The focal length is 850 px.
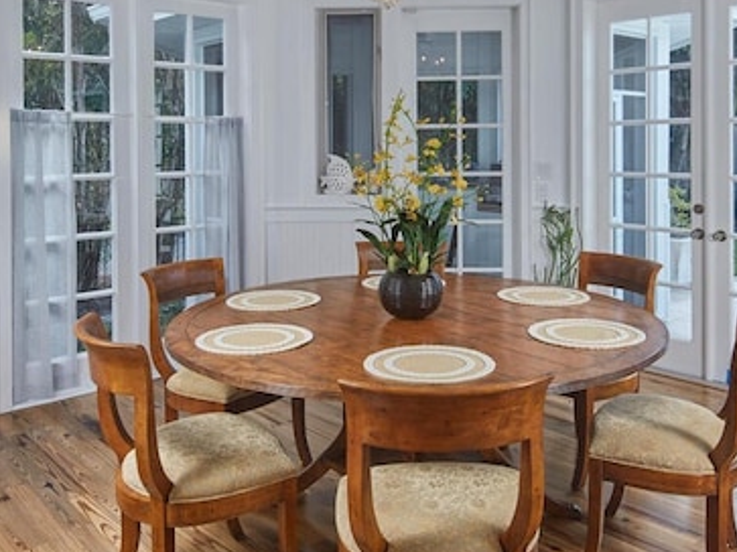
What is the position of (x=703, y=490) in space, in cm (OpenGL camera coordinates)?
(94, -60, -230)

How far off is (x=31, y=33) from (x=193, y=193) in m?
1.21

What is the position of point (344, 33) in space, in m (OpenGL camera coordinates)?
(-0.15, 1.54, -5.41)

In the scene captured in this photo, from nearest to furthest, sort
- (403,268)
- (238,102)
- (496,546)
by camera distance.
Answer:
(496,546) < (403,268) < (238,102)

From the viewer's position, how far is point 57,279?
470cm

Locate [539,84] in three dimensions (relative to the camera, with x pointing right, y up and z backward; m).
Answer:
(1.06, 1.19, -5.16)

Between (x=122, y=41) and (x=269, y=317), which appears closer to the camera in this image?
(x=269, y=317)

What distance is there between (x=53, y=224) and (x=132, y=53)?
41.8 inches

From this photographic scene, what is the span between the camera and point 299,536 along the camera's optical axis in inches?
115

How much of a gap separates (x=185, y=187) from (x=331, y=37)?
1323 mm

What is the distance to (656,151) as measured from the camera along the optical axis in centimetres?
481

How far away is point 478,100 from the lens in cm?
537

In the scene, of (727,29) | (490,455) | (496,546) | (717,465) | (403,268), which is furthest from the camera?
(727,29)

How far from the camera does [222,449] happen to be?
95.2 inches

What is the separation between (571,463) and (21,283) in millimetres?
2899

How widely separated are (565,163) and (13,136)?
3.07 meters

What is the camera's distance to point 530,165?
5.21 m

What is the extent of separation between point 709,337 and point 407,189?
2584 millimetres

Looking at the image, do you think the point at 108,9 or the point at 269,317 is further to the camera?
the point at 108,9

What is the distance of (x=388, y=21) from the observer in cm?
534

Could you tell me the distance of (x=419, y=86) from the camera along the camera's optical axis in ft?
17.8

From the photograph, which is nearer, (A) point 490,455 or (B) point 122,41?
(A) point 490,455

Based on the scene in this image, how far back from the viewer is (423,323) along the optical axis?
276cm
